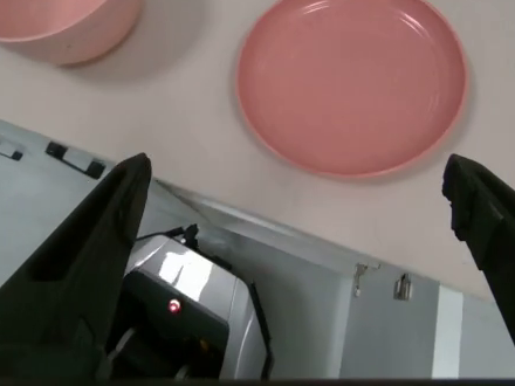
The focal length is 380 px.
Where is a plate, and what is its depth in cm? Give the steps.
Location: (352, 75)
Opposite edges: (235, 78), (467, 78)
Size in pixels = 467 - 235 = 232 px
Real size ≈ 17.5 cm
Distance from the camera = focal length * real size / size in pixels = 380 * 17.5 / 232 = 28.7 cm
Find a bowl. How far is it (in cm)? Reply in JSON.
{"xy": [48, 7], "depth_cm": 35.8}
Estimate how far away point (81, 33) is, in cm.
28.4
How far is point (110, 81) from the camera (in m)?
0.339
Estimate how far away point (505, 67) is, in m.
0.297
